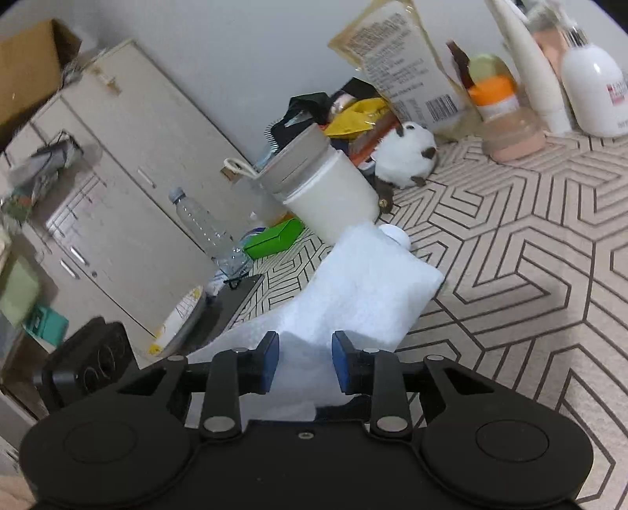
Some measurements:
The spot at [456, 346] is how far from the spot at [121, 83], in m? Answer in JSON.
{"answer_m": 1.302}
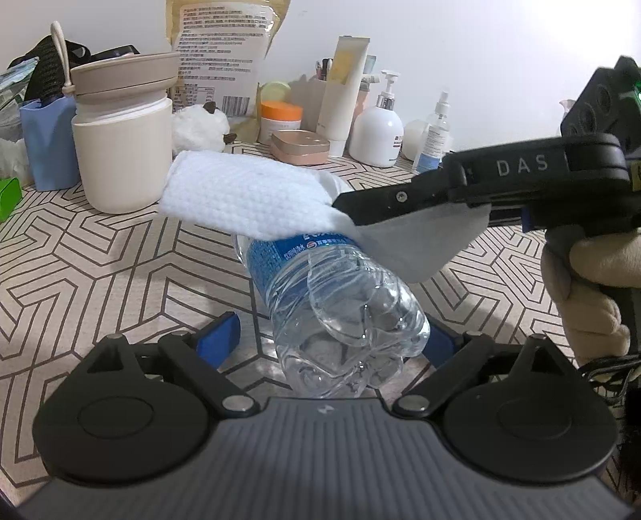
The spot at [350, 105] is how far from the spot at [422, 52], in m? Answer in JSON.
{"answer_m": 0.268}
